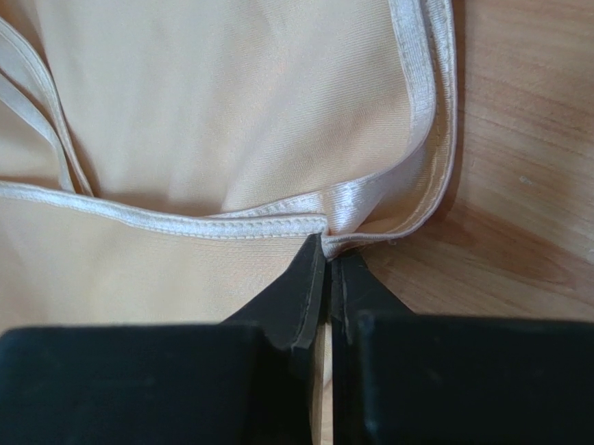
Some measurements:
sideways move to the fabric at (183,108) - Left 5.6cm.
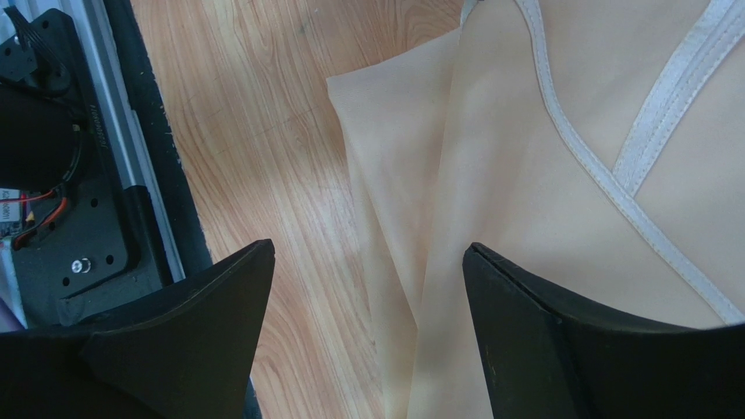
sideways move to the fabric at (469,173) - Right 5.0cm.
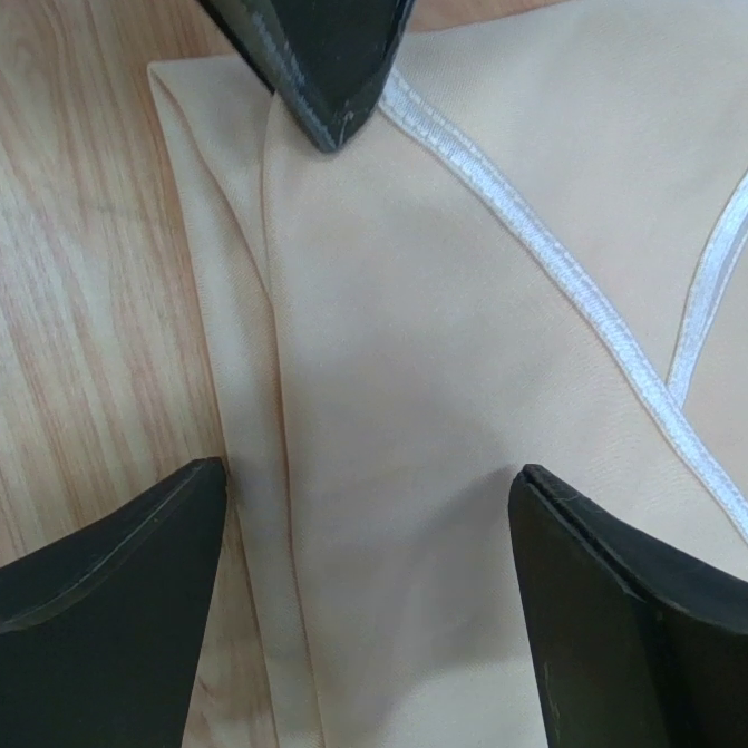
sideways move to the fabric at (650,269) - Right 8.0cm.
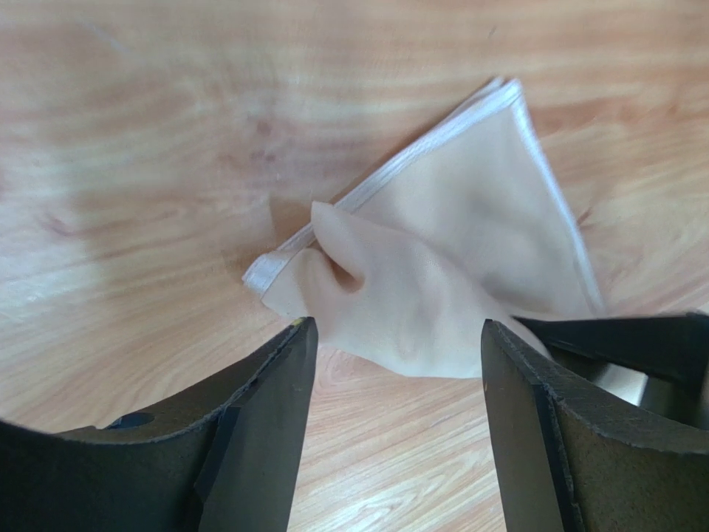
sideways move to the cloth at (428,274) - Right 1.2cm.
